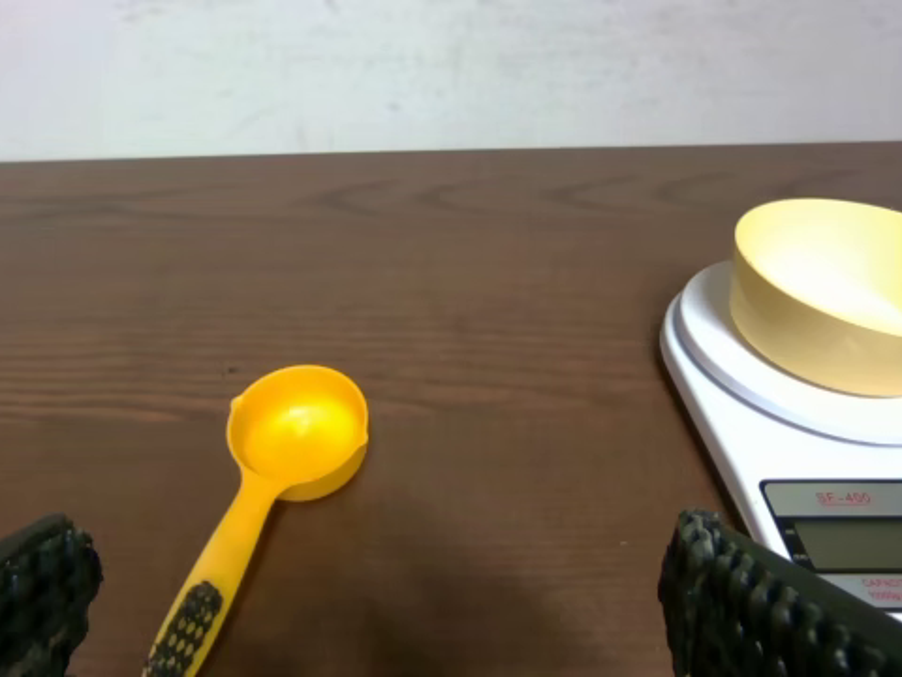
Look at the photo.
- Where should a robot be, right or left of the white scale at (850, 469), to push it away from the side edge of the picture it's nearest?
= right
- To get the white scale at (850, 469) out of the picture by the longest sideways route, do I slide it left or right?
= left
